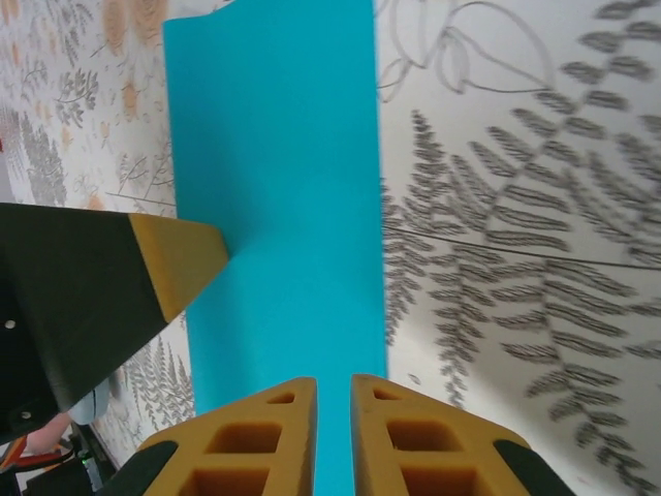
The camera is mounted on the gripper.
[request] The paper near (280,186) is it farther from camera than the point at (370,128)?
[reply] Yes.
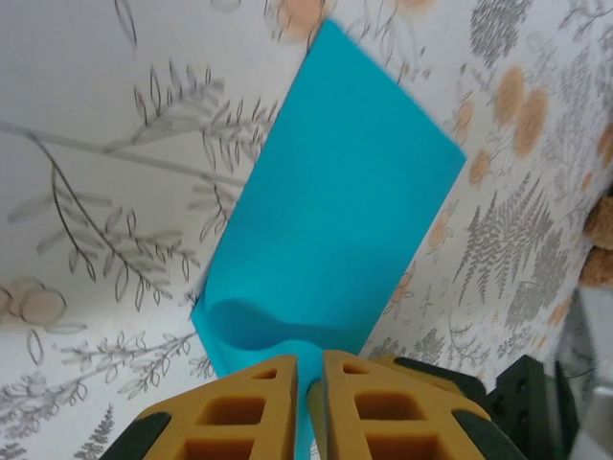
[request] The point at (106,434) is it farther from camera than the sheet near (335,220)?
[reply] No.
